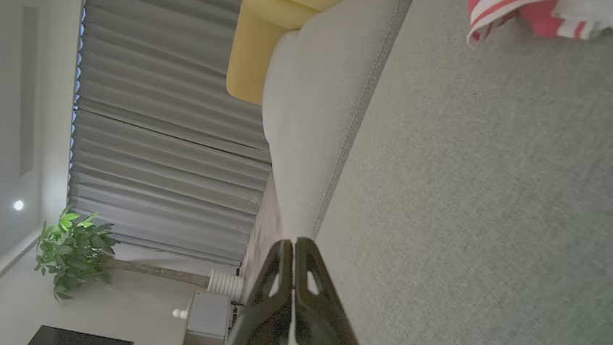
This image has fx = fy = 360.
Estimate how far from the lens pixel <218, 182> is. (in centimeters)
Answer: about 394.8 centimeters
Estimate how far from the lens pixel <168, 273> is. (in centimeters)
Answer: about 342.9 centimeters
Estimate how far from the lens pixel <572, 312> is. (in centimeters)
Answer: about 13.2 centimeters
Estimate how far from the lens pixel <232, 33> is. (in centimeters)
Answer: about 354.8 centimeters
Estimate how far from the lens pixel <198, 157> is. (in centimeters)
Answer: about 384.3 centimeters
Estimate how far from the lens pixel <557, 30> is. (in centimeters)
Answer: about 17.0 centimeters
